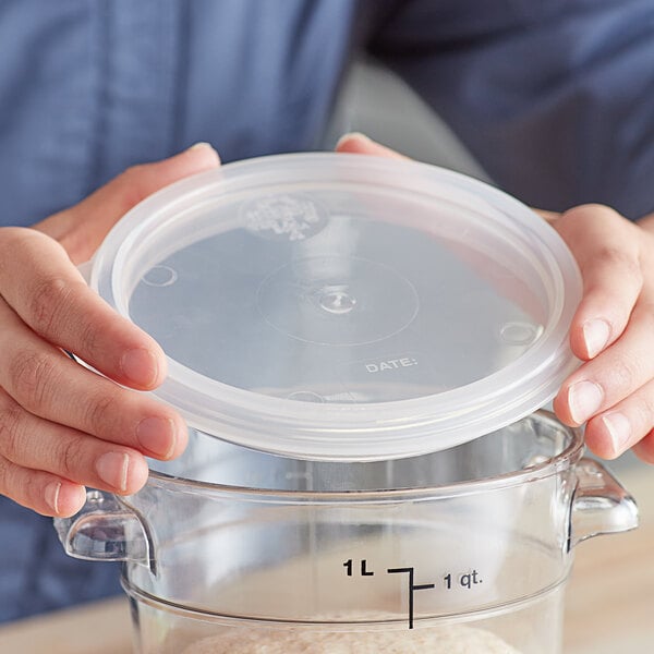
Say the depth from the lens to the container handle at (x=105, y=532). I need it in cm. 53.4 cm
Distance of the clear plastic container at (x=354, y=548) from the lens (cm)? 52.0 cm
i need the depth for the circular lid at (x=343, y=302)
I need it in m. 0.537 m
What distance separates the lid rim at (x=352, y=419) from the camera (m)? 0.481 m
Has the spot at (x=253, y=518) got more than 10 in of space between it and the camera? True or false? True
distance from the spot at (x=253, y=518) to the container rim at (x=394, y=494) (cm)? 5.8 cm
